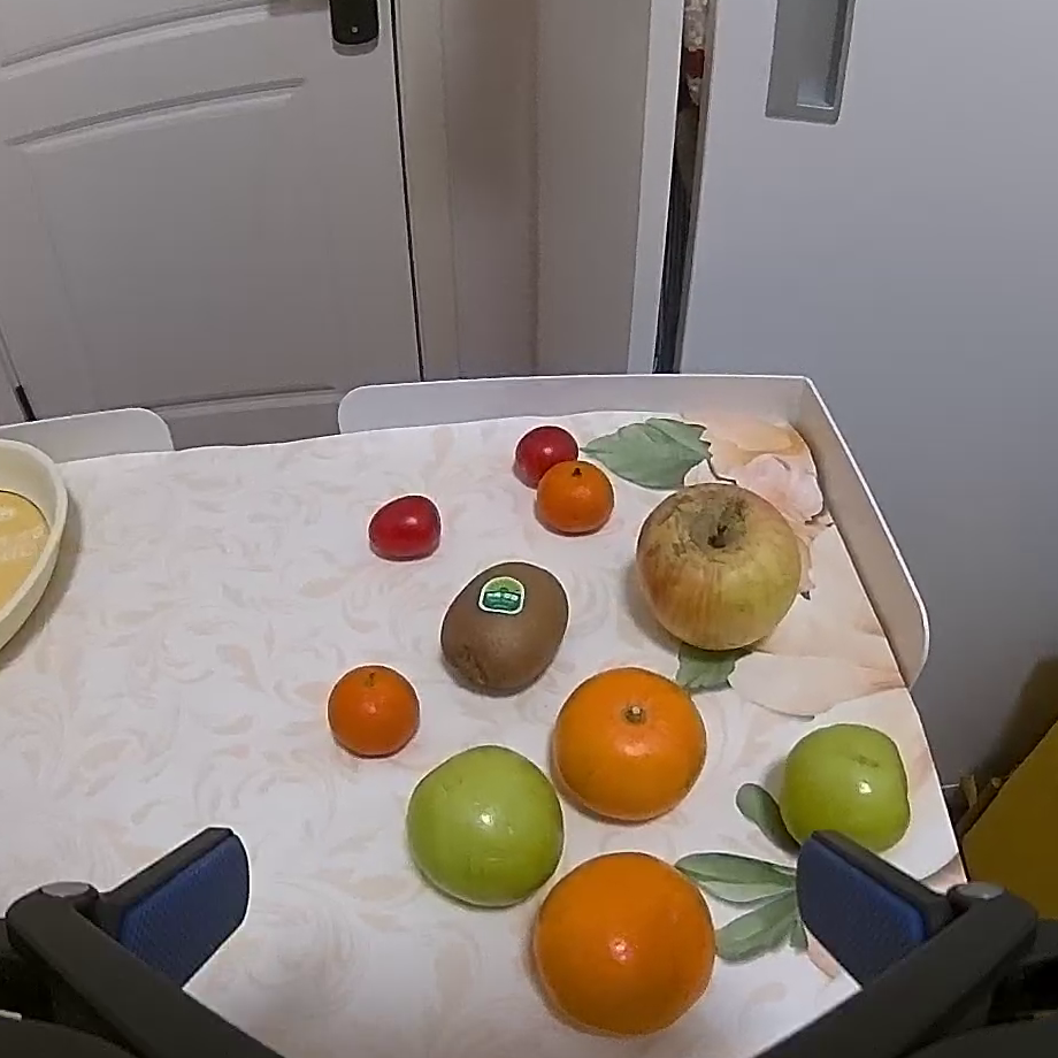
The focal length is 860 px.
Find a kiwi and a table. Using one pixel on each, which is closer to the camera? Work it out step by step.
Kiwi: at (501, 627), depth ≈ 35.2 cm
Table: at (184, 642), depth ≈ 39.1 cm
Comparison: 35.2 < 39.1
Closer: kiwi
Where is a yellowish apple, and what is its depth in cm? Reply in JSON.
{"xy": [719, 567], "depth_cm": 34.6}
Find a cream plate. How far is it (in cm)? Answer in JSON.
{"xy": [44, 492], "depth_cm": 43.8}
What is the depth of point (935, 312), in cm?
51.8
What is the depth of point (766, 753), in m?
0.349
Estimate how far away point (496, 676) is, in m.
0.356
